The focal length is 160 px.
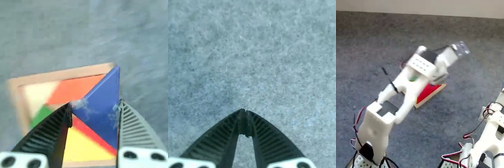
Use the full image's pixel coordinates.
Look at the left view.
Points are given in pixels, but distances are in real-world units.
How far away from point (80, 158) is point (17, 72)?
128 mm

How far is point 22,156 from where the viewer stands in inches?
2.89

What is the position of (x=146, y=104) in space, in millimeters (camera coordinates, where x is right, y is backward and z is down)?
(68, -174, 22)

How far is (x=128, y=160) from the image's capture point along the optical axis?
7.1 centimetres

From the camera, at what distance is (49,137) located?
0.092 m

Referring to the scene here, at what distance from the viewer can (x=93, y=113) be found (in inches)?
4.86

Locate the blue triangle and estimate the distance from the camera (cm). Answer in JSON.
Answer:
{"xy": [101, 99], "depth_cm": 12.1}

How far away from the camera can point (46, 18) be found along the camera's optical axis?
169mm

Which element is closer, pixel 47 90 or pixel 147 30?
pixel 147 30

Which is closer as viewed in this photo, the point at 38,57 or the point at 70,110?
the point at 70,110

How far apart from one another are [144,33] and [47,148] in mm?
139

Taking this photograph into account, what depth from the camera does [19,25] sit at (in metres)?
0.175

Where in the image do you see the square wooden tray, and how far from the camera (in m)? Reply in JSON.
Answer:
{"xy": [58, 74], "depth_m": 0.173}

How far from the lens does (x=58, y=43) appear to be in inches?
6.83

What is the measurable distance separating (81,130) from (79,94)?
0.043 meters

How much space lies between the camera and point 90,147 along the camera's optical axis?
0.607ft

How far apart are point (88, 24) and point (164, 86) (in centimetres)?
10.2

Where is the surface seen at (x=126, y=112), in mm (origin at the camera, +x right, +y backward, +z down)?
(29, -110, 20)
